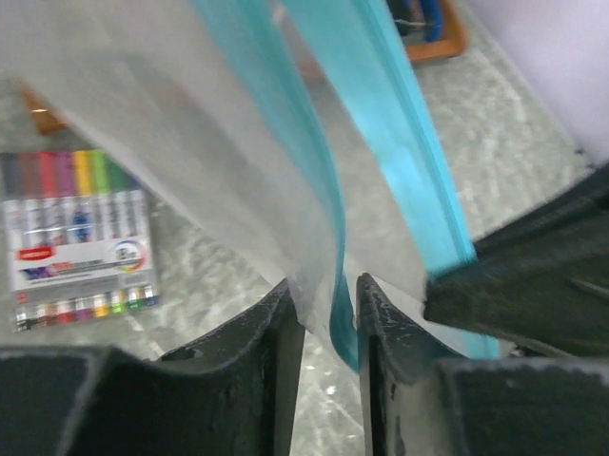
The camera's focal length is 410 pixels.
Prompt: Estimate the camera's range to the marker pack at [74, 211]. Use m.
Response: The camera is 0.326 m from the marker pack at [74, 211].

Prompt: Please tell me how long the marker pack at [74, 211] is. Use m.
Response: Roughly 0.138 m at its longest.

